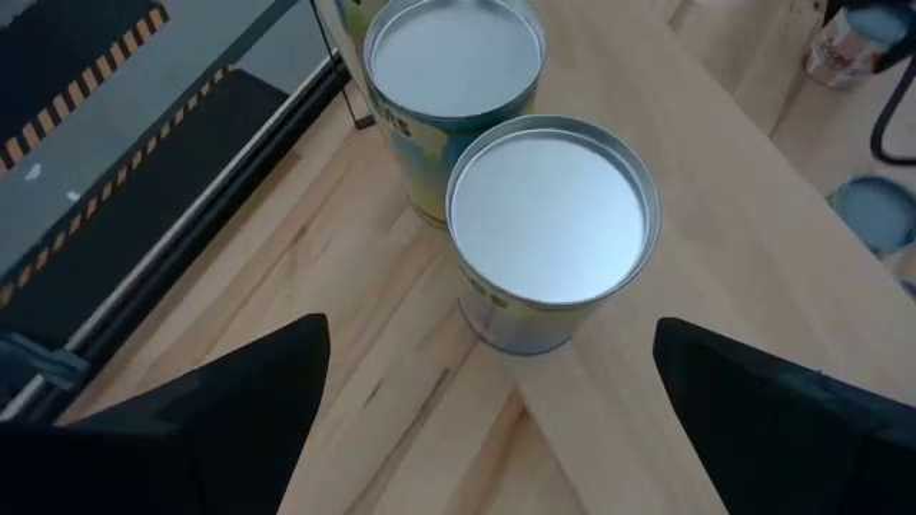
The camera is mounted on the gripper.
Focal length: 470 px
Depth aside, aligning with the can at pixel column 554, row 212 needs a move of nineteen millimetres to the right and twenty millimetres up.
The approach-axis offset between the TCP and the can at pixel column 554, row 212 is forty-eight millimetres.
